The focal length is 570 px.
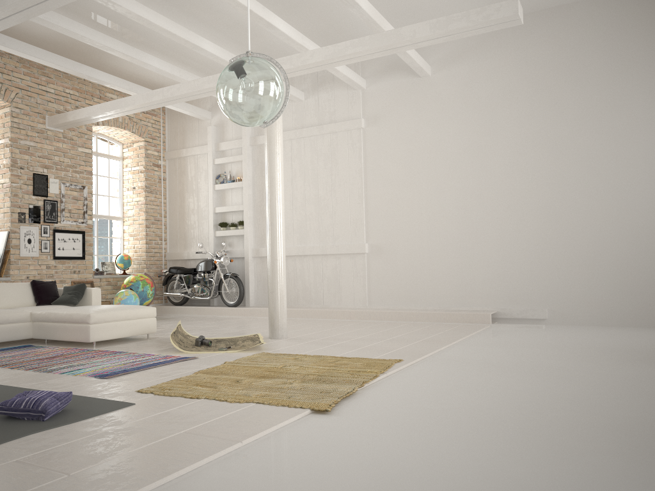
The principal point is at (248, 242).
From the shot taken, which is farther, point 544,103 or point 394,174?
point 394,174

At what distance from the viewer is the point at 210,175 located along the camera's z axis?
38.9 feet

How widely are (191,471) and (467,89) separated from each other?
8512 millimetres

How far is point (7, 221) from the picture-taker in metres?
9.43

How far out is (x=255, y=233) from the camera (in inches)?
449

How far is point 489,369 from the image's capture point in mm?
4925

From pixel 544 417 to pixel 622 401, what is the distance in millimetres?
764

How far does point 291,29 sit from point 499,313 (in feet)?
17.4

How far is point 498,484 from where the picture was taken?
90.8 inches

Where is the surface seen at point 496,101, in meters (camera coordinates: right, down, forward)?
(3.92, -2.23, 9.04)

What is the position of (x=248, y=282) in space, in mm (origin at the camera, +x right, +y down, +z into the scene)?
(-8, 796, 11253)

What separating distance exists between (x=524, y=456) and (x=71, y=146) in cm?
949

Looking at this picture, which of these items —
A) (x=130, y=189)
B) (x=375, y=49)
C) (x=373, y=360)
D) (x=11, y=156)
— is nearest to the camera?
(x=373, y=360)

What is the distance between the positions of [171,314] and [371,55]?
6.79 meters

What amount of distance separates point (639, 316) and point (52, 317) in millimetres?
7887

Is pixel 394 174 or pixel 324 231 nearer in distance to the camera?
pixel 394 174

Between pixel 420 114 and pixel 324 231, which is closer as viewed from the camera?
pixel 420 114

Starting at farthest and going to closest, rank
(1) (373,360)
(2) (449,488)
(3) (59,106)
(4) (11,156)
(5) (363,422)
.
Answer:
(3) (59,106) → (4) (11,156) → (1) (373,360) → (5) (363,422) → (2) (449,488)

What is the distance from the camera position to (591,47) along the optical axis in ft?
27.4

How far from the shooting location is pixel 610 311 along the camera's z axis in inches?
319

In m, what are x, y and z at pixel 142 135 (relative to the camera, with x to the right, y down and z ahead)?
(-2.25, -2.27, 12.12)

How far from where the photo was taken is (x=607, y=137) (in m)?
8.20

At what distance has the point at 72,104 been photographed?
10.6m
